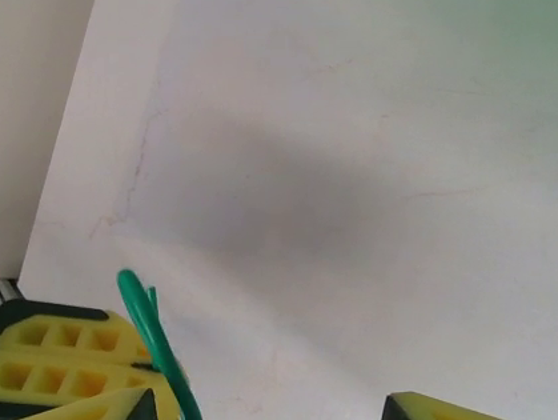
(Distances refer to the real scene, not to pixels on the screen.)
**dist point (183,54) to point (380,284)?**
Looks like 25.5 centimetres.

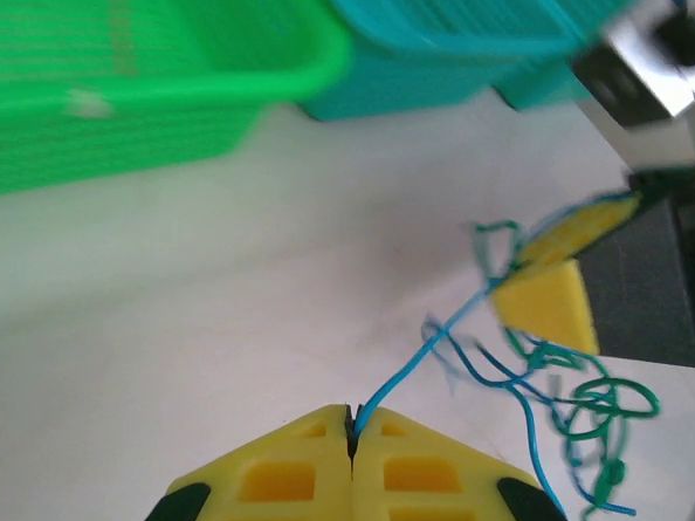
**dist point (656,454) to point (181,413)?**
Looks like 33.8 centimetres.

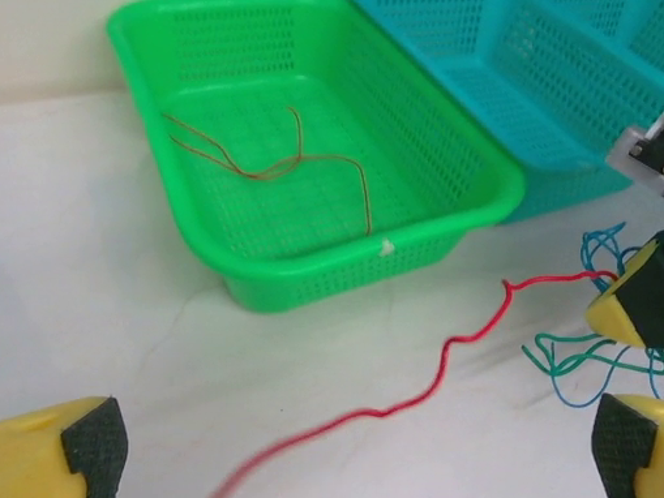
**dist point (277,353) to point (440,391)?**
Looks like 12.0 centimetres.

